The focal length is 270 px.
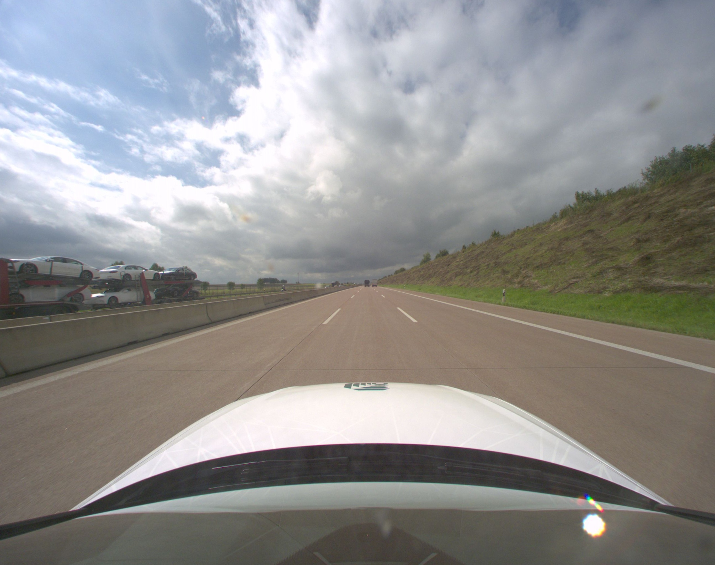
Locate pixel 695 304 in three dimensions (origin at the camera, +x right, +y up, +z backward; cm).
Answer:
(1303, -92, -1048)

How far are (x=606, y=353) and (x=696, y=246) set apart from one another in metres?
14.8

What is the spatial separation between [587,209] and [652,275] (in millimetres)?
22615

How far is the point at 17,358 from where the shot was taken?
484 centimetres

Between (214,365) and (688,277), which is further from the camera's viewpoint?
(688,277)

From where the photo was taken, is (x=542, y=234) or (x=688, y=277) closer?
(x=688, y=277)

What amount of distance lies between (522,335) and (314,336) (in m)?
5.85

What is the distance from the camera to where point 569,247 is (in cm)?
2487

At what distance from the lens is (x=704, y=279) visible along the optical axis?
11.5m

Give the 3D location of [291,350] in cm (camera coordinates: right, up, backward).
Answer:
(-163, -158, -614)

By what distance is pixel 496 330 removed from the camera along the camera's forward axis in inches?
326

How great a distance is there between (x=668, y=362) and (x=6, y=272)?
991 inches

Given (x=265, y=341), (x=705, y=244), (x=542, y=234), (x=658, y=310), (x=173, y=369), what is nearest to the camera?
(x=173, y=369)

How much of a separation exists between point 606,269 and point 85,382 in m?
23.6

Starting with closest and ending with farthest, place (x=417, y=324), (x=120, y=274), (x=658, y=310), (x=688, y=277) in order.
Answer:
(x=417, y=324), (x=658, y=310), (x=688, y=277), (x=120, y=274)

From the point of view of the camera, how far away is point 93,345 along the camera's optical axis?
613 centimetres

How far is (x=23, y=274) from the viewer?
46.6ft

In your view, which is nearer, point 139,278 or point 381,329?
point 381,329

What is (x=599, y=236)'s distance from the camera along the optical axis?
73.2 ft

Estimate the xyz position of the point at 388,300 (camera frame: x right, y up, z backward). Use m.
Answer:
(2.24, -1.65, -22.65)

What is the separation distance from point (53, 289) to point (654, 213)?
39.6 metres

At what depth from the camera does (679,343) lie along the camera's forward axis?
625 cm

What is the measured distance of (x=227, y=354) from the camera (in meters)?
5.92
